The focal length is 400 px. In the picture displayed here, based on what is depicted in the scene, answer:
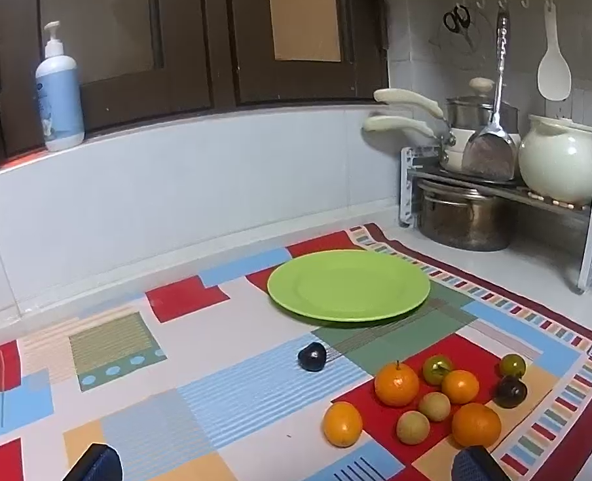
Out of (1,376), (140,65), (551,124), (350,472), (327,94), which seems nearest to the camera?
(350,472)

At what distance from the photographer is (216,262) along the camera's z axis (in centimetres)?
61.7

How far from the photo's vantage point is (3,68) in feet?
1.43

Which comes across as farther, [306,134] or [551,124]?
[306,134]

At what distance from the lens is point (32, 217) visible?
1.515 feet

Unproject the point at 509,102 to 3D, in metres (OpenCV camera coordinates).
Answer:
(0.446, -0.318, 0.743)

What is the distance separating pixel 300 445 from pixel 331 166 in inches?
20.60

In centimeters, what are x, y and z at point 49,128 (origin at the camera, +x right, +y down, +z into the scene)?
(-32.4, -17.0, 45.8)

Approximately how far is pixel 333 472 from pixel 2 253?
0.49 meters

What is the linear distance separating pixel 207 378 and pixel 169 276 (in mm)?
232

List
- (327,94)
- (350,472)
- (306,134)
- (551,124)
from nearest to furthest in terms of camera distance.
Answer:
(350,472) → (551,124) → (306,134) → (327,94)

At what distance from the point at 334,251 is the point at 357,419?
14.86 inches

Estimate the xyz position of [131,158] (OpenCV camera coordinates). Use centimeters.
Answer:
(-22.5, -12.3, 52.5)

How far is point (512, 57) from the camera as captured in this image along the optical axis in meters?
0.70

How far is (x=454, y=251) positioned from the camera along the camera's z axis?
69.1 cm

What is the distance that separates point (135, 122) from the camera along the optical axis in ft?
1.89

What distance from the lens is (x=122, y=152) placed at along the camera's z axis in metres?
0.52

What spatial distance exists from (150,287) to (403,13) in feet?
2.38

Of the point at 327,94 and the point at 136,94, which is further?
the point at 327,94

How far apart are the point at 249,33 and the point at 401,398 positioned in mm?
616

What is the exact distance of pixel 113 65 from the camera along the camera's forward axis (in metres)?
0.54

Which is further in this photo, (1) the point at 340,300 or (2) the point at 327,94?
(2) the point at 327,94

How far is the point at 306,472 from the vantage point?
0.878ft
